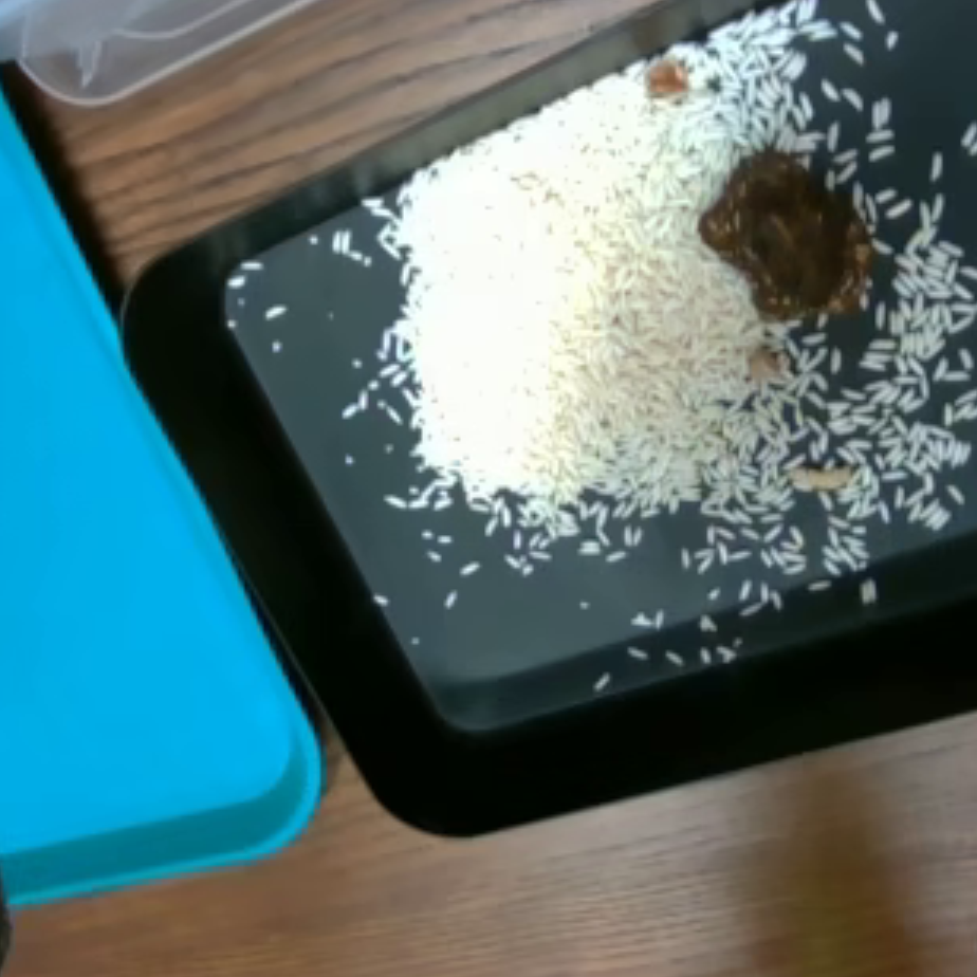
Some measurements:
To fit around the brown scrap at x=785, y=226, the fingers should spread 0.030 metres.
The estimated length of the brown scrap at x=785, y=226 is 0.045 metres.
